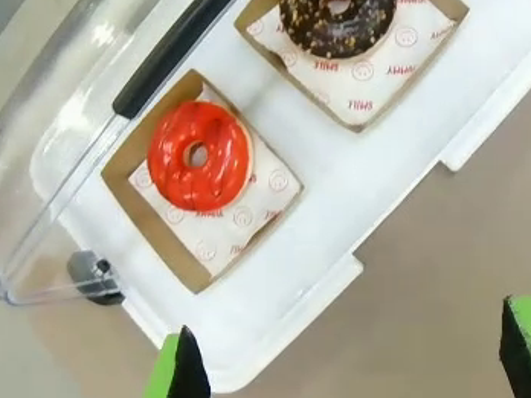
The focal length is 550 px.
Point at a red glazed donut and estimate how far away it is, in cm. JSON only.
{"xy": [200, 153], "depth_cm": 45.0}
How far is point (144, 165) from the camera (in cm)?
48.1
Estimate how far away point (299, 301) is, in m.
0.429
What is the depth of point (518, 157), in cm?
40.9
